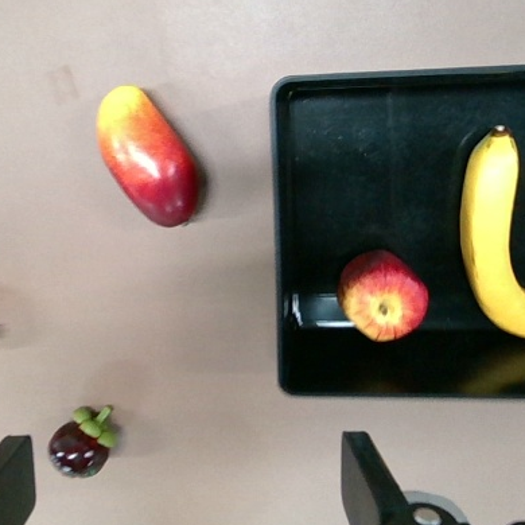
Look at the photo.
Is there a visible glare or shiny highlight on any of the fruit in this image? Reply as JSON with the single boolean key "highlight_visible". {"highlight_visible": true}
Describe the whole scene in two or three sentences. A black tray on the right side of a pale beige surface holds a red and yellow apple and a yellow banana. To the left of the tray are a red and yellow mango-like fruit and a small dark purple fruit with a green top. Dark gripper parts reach in from the bottom of the view.
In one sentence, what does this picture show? It is a view from above of several fruits, some on a plain surface and some in a black tray, with dark gripper parts at the bottom edge.
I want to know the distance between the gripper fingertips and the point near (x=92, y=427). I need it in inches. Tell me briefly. 16.0 inches from the fingertips.
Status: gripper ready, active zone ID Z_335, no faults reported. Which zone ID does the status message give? Z_335
